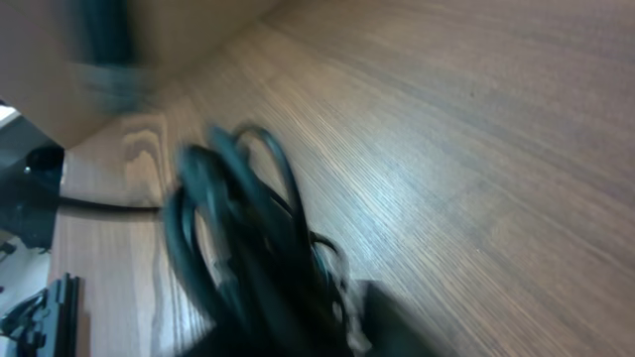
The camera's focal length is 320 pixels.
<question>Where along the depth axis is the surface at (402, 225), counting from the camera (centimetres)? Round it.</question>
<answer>Looks like 30 centimetres.</answer>
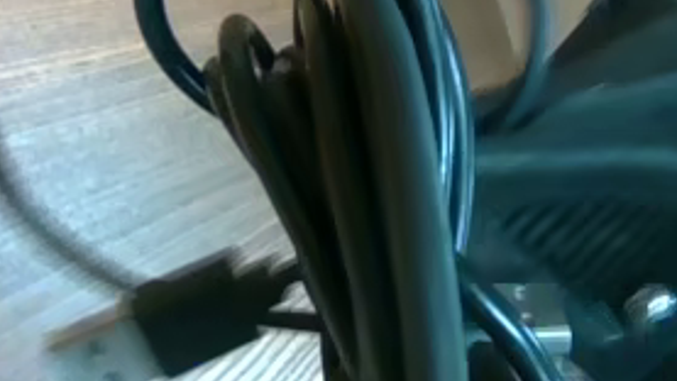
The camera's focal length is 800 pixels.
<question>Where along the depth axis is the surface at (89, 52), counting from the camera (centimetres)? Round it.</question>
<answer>Looks like 41 centimetres.</answer>
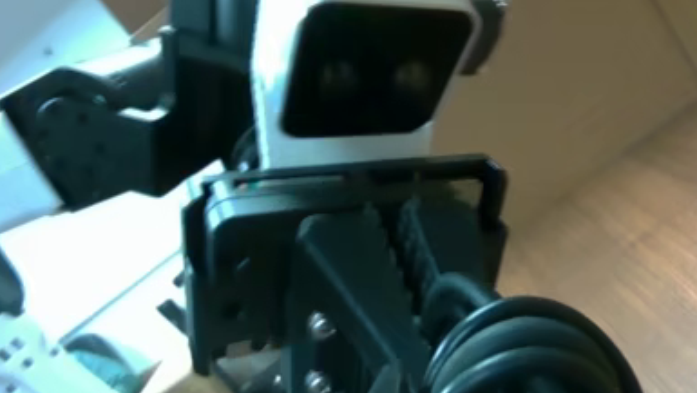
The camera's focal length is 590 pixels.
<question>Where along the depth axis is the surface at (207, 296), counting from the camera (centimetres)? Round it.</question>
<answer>Looks like 17 centimetres.</answer>
